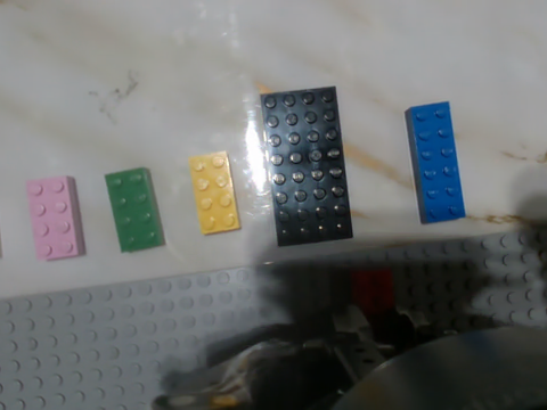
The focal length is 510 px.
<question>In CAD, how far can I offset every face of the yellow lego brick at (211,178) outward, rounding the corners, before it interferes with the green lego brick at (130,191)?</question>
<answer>1.5 centimeters</answer>
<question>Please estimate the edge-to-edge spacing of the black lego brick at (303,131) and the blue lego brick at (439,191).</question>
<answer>2.6 centimeters</answer>
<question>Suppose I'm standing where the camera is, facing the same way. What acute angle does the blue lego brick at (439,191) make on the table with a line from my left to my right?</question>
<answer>81°</answer>
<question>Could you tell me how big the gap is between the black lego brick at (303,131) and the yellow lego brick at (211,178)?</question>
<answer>1.5 centimeters</answer>
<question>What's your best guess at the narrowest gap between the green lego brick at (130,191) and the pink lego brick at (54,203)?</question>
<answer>1.2 centimeters</answer>
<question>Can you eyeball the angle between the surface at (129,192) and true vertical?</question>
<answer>86°</answer>
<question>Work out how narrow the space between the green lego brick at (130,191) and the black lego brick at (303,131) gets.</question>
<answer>4.6 centimeters</answer>
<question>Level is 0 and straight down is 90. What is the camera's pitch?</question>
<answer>88°</answer>
